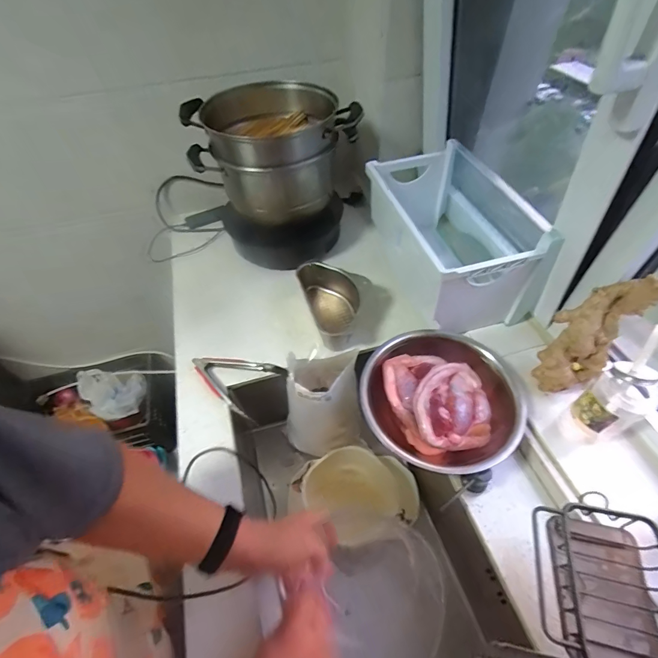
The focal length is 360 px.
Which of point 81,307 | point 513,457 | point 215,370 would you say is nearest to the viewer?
point 513,457

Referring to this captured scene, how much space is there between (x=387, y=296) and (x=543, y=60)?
0.57 metres

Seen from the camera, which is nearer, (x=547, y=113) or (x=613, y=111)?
(x=613, y=111)

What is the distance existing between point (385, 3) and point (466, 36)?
0.629 ft

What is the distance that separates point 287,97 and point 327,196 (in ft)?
0.80

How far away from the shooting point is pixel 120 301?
1.19 metres

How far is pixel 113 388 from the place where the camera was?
1.39m

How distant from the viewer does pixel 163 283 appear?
1.15 metres

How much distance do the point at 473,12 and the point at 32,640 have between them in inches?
41.68

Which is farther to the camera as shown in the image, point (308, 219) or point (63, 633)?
point (308, 219)

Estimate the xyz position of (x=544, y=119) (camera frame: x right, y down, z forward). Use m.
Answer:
(0.480, -0.468, 0.805)

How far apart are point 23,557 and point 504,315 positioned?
0.77m

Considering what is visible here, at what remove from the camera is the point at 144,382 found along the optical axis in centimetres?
135.2

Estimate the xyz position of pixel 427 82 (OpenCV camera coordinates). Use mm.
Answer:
(220, -549, 803)

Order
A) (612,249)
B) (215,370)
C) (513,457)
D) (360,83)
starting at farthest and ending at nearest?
(360,83) → (215,370) → (513,457) → (612,249)

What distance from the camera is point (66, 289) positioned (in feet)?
3.62

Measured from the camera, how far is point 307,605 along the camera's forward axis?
1.383ft

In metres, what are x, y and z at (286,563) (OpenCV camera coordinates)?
(-0.050, 0.273, 0.419)

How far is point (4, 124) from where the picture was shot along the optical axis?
809mm

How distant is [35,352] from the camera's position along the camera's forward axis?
1.29m

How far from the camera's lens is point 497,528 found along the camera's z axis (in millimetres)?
559

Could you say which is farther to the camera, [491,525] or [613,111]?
[491,525]

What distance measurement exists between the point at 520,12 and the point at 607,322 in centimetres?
60.7
